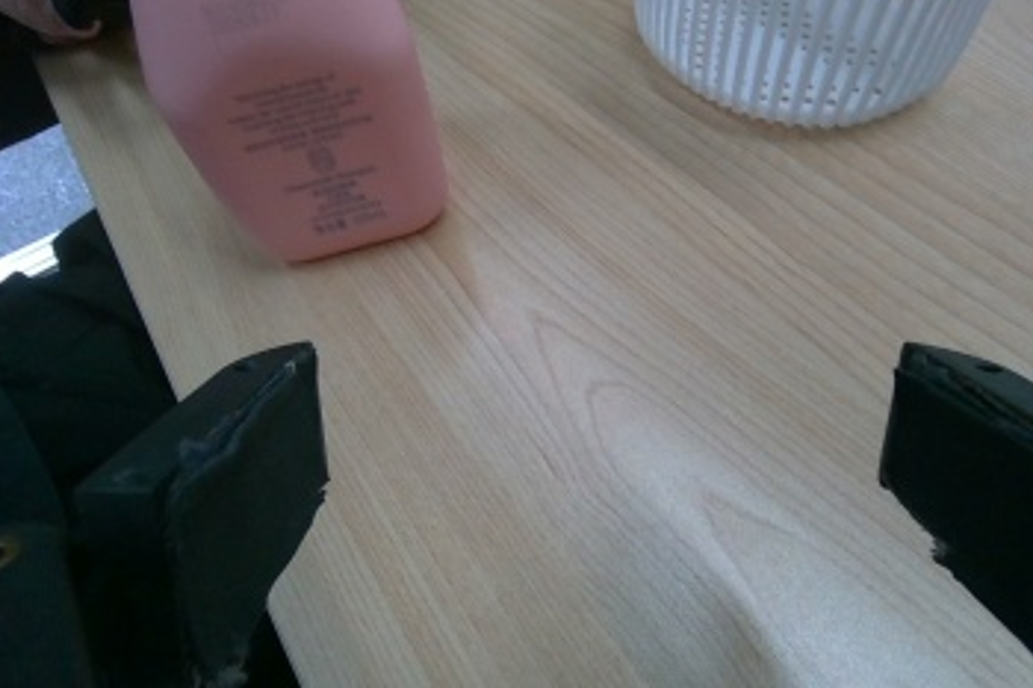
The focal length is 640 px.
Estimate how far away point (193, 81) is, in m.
0.154
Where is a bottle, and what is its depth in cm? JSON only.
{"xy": [296, 113], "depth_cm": 16.7}
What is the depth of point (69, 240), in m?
0.322
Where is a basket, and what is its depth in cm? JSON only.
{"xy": [813, 36], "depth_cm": 19.4}
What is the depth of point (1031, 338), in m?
0.176
